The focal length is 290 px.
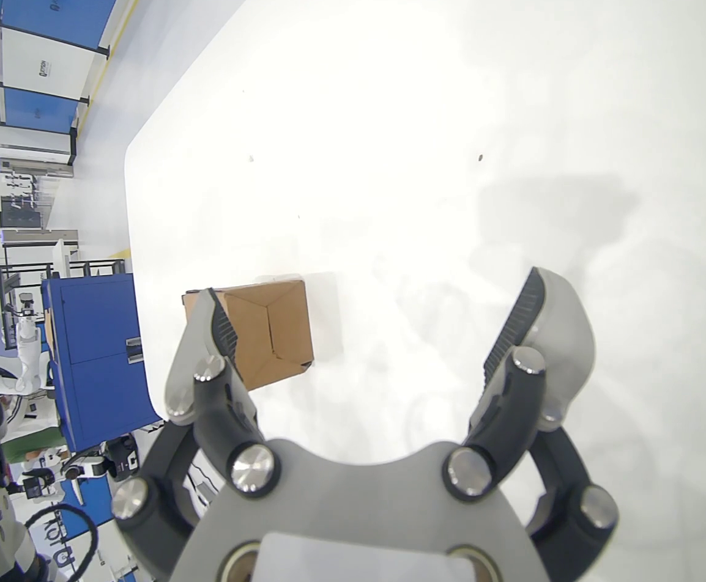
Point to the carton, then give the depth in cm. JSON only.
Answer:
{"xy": [275, 329], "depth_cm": 26.5}

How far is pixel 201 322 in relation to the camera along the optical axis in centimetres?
10.1

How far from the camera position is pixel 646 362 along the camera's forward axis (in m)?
0.136

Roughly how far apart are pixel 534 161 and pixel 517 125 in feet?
0.078

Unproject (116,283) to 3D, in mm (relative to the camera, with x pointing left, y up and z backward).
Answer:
(888, 29, -1080)

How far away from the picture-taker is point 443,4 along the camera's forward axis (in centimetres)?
16.9

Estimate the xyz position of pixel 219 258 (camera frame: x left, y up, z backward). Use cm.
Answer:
(17.5, 4.5, -39.2)

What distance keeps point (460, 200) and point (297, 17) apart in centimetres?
24.3

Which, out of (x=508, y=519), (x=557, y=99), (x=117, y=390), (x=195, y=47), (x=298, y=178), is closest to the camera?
(x=508, y=519)

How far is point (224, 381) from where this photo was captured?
0.085 m

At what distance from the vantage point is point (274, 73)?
10.94 inches

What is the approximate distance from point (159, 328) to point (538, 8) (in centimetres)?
68.7

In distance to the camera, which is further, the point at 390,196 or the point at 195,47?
the point at 195,47

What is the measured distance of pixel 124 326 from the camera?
1.103m

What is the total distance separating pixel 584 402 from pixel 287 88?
13.36 inches

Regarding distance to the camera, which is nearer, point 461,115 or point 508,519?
point 508,519

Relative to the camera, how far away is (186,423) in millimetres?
82

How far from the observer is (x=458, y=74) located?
0.562ft
